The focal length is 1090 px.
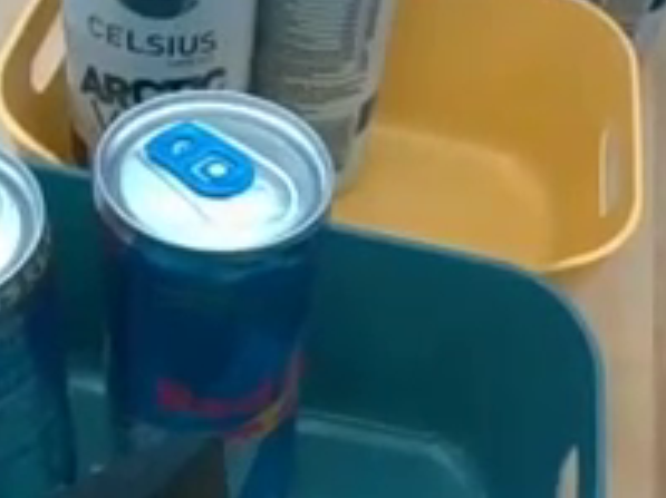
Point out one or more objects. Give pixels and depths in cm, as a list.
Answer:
- orange tray (493, 105): 45.0 cm

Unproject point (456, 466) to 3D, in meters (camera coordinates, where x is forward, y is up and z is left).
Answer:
(0.355, -0.072, -0.042)

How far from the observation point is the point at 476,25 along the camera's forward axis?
1.411 ft

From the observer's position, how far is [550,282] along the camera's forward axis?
0.311m

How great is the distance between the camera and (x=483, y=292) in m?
0.317

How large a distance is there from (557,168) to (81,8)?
20.0cm

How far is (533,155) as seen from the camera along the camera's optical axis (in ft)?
1.476

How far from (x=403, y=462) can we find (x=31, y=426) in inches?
5.32

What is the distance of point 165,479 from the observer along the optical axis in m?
0.093

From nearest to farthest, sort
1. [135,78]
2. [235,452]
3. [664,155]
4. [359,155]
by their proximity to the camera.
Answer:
1. [235,452]
2. [135,78]
3. [359,155]
4. [664,155]

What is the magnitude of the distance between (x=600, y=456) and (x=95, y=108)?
0.613 ft

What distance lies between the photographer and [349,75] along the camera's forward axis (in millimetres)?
383

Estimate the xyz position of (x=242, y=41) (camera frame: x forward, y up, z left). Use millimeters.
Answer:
(341, 63, 26)

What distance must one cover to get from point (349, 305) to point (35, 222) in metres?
0.118

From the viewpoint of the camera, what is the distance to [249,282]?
0.785 feet

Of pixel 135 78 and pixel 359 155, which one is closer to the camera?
pixel 135 78

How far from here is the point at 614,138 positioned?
38.9 cm

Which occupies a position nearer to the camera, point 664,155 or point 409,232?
point 409,232
